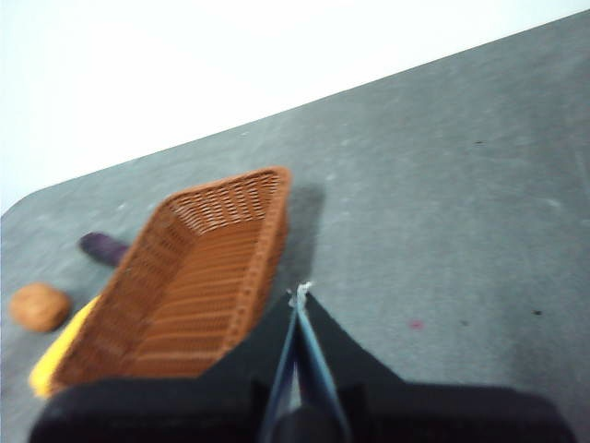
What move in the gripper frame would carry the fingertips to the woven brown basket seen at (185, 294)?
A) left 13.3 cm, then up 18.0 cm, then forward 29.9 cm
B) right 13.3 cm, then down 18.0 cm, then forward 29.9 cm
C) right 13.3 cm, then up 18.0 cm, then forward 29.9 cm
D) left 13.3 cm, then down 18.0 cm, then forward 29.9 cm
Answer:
D
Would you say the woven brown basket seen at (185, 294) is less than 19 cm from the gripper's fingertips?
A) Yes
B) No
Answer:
B
